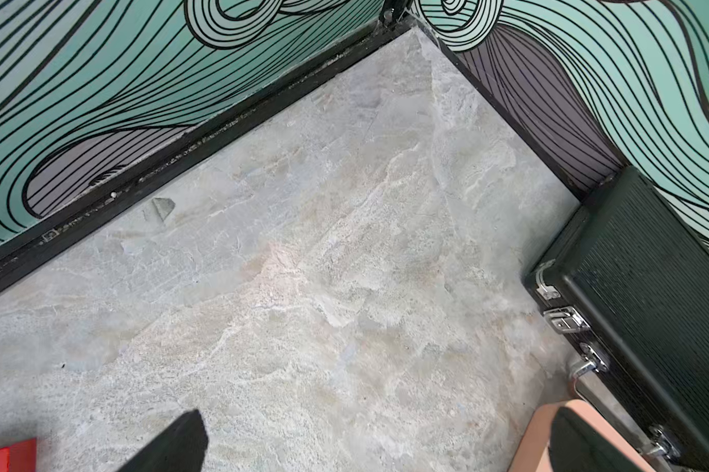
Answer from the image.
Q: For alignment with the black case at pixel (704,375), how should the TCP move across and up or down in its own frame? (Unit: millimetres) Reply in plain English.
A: The alignment correction needed for the black case at pixel (704,375) in the gripper's frame is 333 mm to the right and 198 mm down.
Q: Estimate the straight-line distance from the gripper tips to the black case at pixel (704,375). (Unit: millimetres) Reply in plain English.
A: The black case at pixel (704,375) sits 429 mm from the gripper's fingertips.
